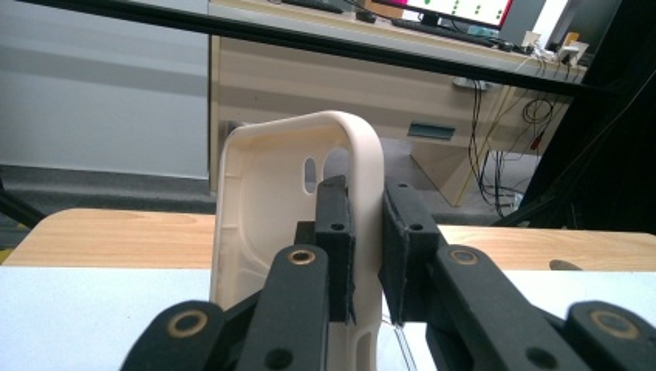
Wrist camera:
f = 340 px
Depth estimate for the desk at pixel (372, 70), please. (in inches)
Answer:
Around 49.8 in.
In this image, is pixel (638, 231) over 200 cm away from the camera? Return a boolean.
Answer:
False
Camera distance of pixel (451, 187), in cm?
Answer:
174.9 cm.
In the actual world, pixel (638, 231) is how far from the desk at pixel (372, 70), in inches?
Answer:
47.4 in or so.
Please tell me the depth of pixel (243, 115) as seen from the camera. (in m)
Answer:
Approximately 1.287 m.
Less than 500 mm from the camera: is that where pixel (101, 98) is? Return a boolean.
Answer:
False
